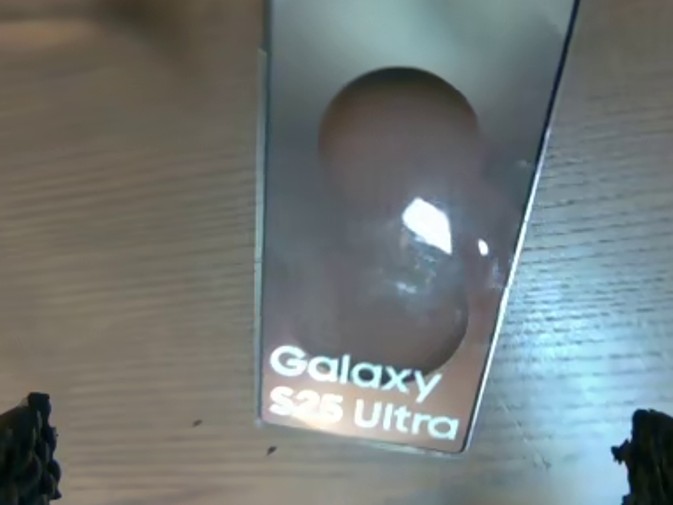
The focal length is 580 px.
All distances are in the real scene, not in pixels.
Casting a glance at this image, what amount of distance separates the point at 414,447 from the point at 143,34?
6.39 inches

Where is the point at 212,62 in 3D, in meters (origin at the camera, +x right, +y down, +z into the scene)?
(-0.035, -0.054, 0.162)

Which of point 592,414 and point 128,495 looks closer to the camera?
point 592,414

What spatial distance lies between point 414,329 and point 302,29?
9.7cm

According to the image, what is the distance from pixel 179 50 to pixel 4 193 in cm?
8.0

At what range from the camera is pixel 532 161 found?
155 millimetres

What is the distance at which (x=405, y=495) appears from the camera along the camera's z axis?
23.6cm

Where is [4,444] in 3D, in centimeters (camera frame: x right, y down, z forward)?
(-4.7, 2.7, 8.4)

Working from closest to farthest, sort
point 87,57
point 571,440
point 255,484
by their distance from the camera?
point 87,57 → point 571,440 → point 255,484

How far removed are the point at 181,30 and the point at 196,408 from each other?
0.455ft

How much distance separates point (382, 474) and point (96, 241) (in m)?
0.141

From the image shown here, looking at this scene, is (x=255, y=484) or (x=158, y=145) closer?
(x=158, y=145)

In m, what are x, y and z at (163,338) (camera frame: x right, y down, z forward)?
(-0.062, 0.031, 0.210)

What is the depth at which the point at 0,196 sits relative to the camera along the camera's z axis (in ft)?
0.624

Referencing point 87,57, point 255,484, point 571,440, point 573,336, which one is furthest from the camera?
point 255,484

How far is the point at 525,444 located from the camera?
0.710ft

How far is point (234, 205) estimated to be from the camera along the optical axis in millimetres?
182

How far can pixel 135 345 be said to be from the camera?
213 mm

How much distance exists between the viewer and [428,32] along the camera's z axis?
143 mm

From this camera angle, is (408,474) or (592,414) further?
(408,474)

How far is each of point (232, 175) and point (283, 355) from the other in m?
0.063

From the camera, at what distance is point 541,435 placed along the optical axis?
8.40 inches

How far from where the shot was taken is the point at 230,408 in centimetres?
22.3
